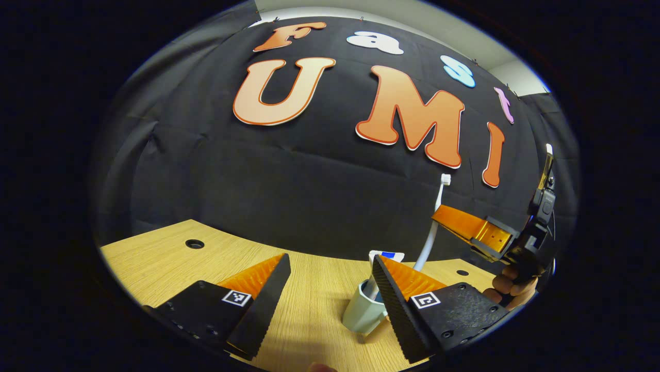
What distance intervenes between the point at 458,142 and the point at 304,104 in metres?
0.513

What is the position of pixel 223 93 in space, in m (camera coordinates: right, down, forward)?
(-0.371, -0.378, 0.388)

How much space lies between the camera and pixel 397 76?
38.3 cm

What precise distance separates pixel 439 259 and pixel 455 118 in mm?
622

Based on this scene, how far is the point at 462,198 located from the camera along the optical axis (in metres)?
0.454

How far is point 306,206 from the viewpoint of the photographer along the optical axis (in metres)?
0.455

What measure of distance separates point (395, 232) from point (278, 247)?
37.4cm

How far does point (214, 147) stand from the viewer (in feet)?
1.357

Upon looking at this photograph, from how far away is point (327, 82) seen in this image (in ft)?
1.289

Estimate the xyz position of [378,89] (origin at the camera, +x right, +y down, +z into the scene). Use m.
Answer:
(0.145, -0.340, 0.394)

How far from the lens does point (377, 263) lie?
13.0 centimetres

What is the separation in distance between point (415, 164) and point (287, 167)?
14.39 inches

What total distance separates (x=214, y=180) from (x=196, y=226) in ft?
0.655

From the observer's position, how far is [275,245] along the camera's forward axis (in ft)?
1.560

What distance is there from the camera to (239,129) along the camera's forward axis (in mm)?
410

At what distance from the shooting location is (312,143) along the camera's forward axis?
1.383ft

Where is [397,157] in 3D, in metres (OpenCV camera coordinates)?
(0.190, -0.104, 0.432)

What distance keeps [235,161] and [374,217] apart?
45.2cm
